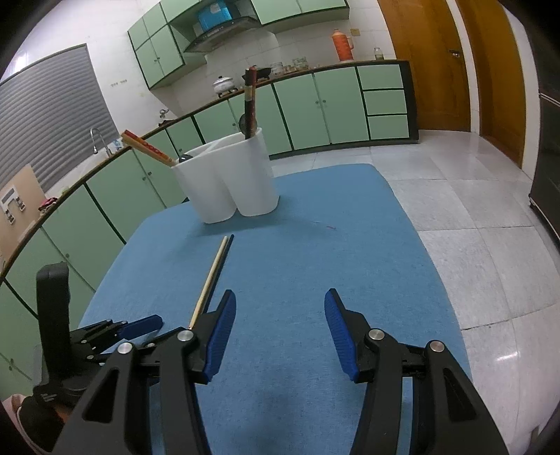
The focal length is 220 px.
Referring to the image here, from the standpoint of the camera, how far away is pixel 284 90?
61.13 inches

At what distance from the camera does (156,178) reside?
1533 mm

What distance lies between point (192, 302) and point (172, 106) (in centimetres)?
299.4

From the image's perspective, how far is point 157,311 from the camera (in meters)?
0.240

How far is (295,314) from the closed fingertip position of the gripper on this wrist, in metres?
0.070

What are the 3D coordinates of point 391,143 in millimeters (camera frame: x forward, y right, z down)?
(1617, 1001, -857)

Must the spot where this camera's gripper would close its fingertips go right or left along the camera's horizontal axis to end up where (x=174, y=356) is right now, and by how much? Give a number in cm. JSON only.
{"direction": "left", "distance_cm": 3.9}

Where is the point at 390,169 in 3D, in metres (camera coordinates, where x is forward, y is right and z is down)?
(1.314, 0.771, -0.482)

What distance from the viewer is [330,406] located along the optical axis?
0.117 metres

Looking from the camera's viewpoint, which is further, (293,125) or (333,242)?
(293,125)

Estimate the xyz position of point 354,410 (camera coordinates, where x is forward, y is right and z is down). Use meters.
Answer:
(0.109, 0.053, 0.121)

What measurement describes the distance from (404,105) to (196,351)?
2.028 m

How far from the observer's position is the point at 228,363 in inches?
6.54

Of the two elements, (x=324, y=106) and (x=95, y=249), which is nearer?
(x=95, y=249)

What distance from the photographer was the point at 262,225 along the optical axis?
315 millimetres

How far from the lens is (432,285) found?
0.161 m

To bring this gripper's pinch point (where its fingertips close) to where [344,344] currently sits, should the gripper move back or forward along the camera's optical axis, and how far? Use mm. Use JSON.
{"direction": "back", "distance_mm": 50}

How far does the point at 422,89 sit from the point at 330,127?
125.6 centimetres

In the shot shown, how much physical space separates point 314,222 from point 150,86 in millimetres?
2837

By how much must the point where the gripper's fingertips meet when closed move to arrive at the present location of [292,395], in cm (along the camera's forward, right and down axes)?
(0.3, 0.8, 8.3)

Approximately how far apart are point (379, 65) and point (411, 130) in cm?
63.6

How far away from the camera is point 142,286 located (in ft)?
0.955

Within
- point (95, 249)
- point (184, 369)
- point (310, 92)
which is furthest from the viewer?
point (310, 92)

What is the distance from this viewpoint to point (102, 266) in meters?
1.094

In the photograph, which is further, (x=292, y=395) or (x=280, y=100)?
(x=280, y=100)

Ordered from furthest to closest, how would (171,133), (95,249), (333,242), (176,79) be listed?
(176,79), (171,133), (95,249), (333,242)

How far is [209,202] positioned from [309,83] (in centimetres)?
171.2
